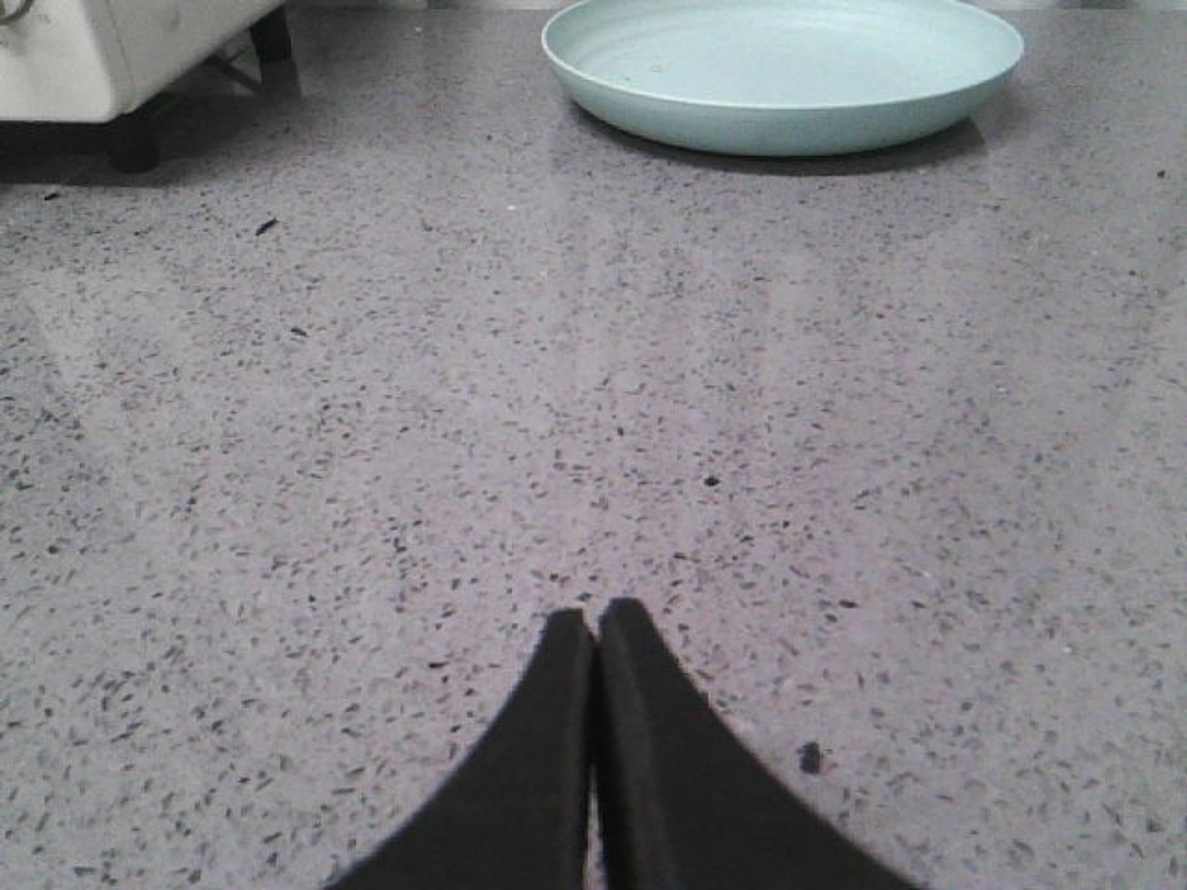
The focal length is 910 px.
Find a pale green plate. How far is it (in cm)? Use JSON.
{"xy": [779, 73], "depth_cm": 42.9}
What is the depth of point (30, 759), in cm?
15.4
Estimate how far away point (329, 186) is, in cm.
34.4
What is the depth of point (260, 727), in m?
0.158
